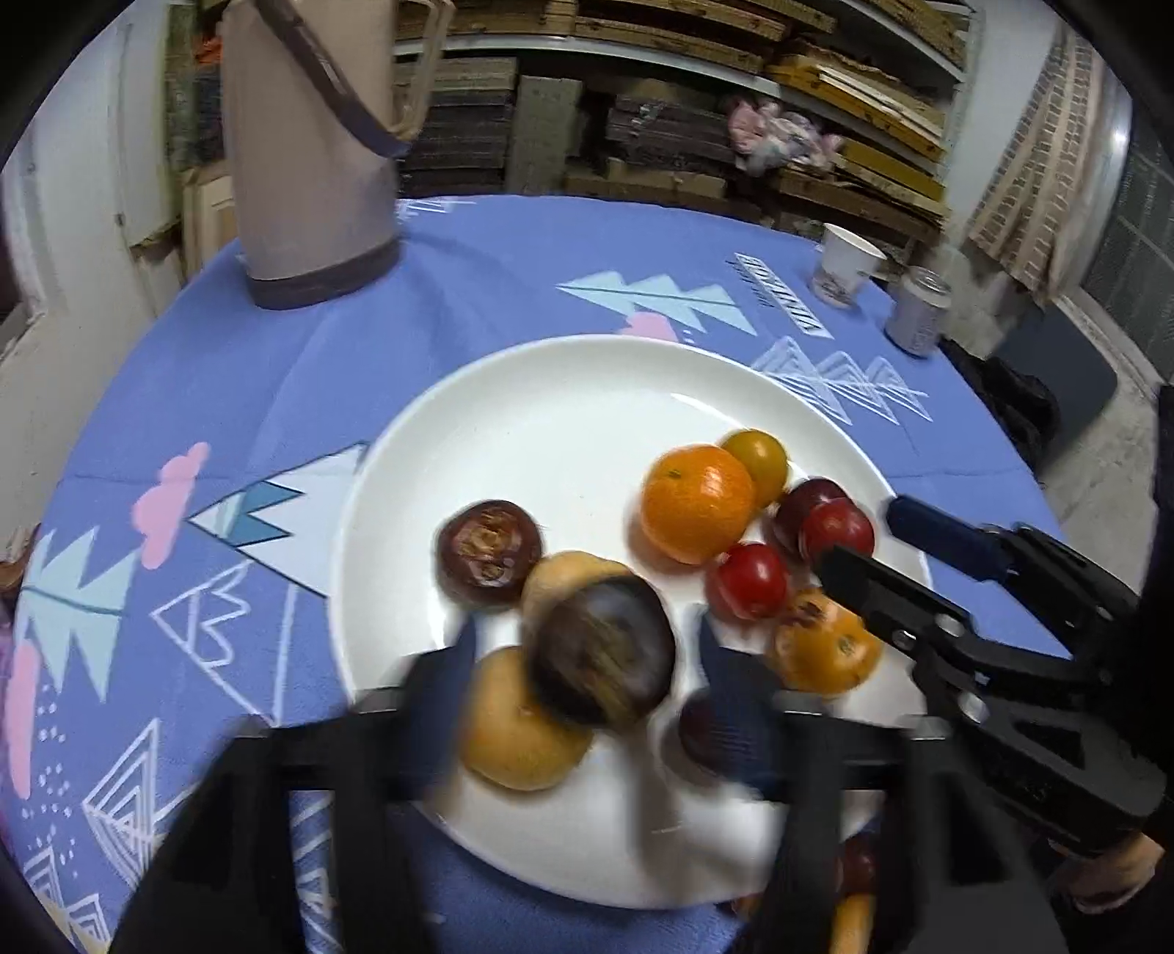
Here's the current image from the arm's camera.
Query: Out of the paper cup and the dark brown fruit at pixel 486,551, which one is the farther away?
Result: The paper cup.
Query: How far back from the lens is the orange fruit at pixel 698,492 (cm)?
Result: 16.4 centimeters.
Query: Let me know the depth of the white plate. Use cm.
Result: 22.6 centimeters.
